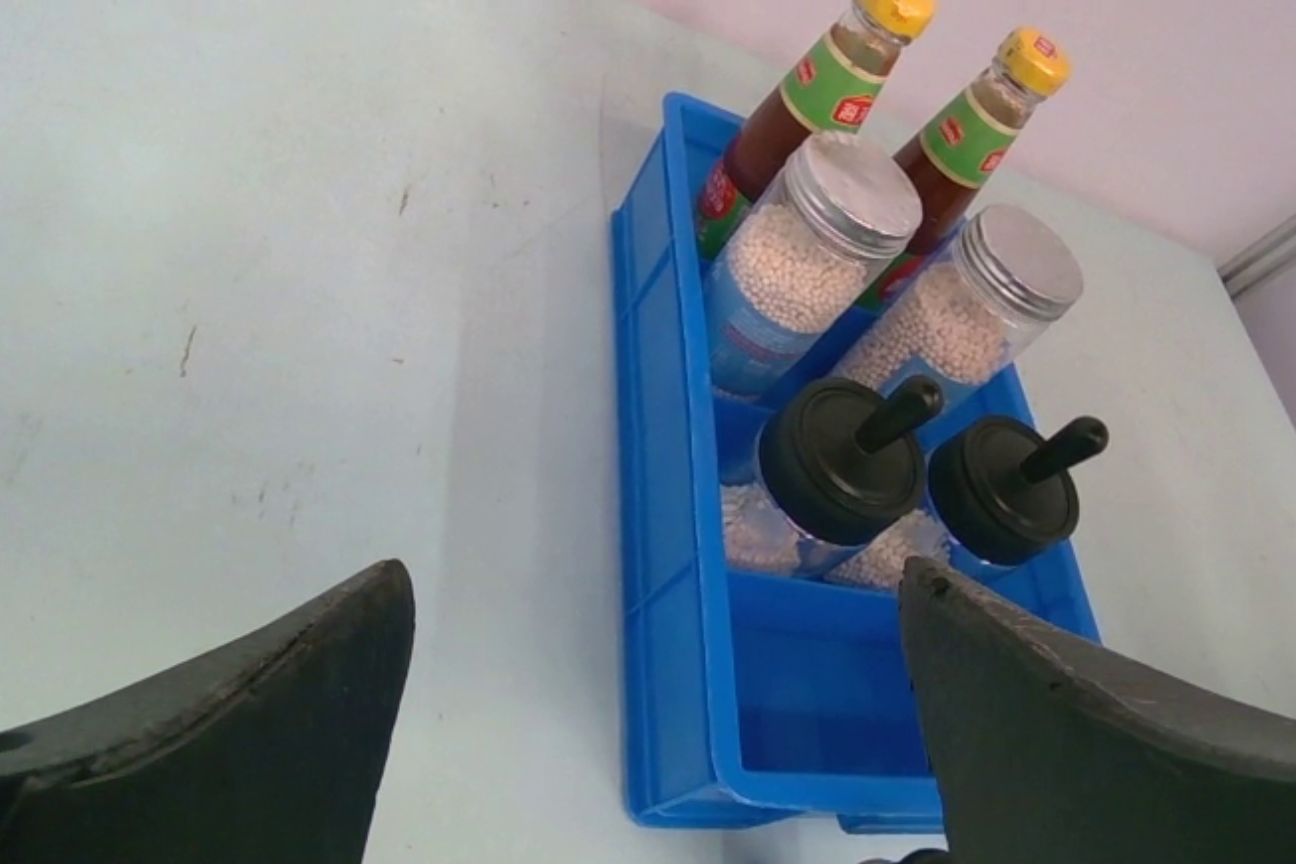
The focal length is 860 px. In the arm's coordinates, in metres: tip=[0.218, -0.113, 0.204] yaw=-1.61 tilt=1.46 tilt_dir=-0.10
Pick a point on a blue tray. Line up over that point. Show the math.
Blue tray: pixel (774, 735)
Spot straight below the gripper: (415, 802)
Error right in the picture ≈ 0.149 m
Error up in the picture ≈ 0.039 m
Picture right, in the arm's axes = (cos(yaw), sin(yaw)) = (cos(-1.61), sin(-1.61)) = (-0.039, -0.999)
Picture up, in the arm's axes = (-sin(yaw), cos(yaw)) = (0.999, -0.039)
Move = error right · picture right + error up · picture up = 0.149 · (-0.039, -0.999) + 0.039 · (0.999, -0.039) = (0.033, -0.150) m
Target = tip + move = (0.218, -0.113) + (0.033, -0.150) = (0.251, -0.263) m
Distance to move = √(0.033² + (-0.150)²) = 0.154 m
Lined up before the move (within 0.02 m)? 0.154 ≥ 0.02, so no
